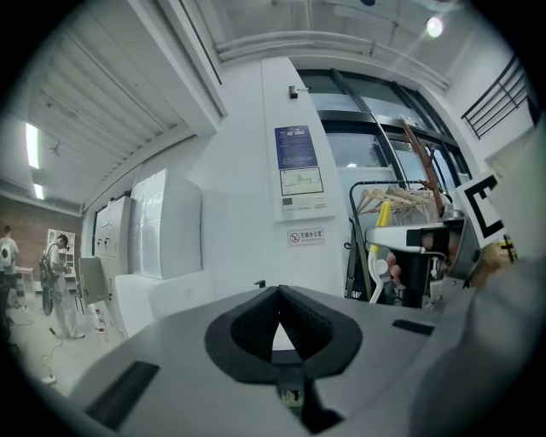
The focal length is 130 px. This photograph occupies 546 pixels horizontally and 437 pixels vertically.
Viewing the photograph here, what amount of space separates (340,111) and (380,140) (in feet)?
2.171

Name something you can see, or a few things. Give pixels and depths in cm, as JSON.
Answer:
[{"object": "brush handle", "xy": [383, 217], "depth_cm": 15.3}]

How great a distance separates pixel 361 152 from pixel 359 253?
1.353 m

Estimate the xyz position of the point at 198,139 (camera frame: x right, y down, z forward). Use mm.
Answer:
(-870, -907, 1197)

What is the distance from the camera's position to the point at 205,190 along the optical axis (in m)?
1.032

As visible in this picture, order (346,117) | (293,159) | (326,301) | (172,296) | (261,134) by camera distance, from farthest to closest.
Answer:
(346,117)
(261,134)
(293,159)
(172,296)
(326,301)

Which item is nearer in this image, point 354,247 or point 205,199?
point 354,247

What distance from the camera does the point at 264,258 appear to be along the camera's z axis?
0.867 metres

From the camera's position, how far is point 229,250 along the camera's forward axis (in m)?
0.903

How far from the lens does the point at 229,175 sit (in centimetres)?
103.4

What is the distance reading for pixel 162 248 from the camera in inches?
22.85

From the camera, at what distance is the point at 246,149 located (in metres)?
1.069

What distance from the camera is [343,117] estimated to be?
128.8 centimetres

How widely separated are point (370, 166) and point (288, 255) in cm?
141.1

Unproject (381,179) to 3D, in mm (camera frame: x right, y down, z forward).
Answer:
(1204, -449, 1177)

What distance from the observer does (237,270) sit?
2.848ft

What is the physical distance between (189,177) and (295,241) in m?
1.142

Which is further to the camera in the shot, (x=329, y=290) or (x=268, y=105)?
(x=268, y=105)
